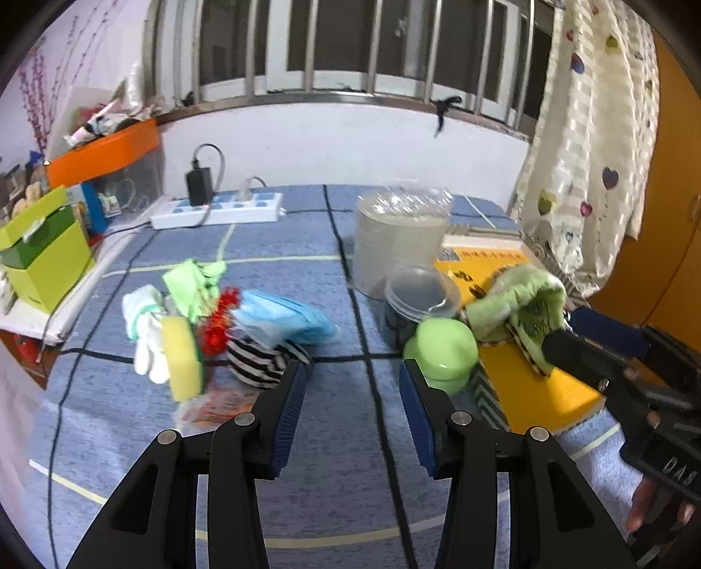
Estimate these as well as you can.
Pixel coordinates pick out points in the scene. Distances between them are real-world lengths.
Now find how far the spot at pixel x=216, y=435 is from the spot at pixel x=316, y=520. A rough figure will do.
From the spot at pixel x=316, y=520 to the spot at pixel x=216, y=435 it is 133 millimeters.

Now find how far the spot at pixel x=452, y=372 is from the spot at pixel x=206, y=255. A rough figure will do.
From the spot at pixel x=206, y=255 to the spot at pixel x=452, y=372 it is 344 millimeters.

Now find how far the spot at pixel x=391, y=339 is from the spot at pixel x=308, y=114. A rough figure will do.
From the spot at pixel x=308, y=114 to the spot at pixel x=391, y=339 it is 539 millimeters.

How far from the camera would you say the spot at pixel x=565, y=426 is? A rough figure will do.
The depth of the spot at pixel x=565, y=426 is 181 millimeters.

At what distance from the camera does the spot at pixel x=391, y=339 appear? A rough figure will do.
The distance between the camera and the spot at pixel x=391, y=339 comes out to 264 millimeters.

